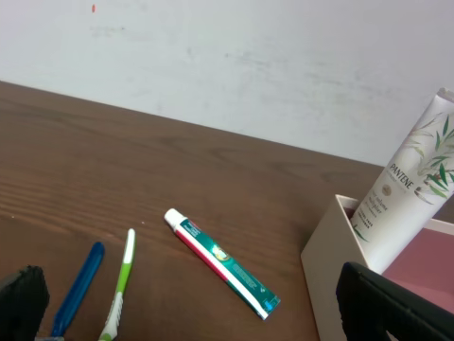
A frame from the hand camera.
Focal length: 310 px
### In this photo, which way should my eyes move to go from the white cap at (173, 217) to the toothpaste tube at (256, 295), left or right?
right

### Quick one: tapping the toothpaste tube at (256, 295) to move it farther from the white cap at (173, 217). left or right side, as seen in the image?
left

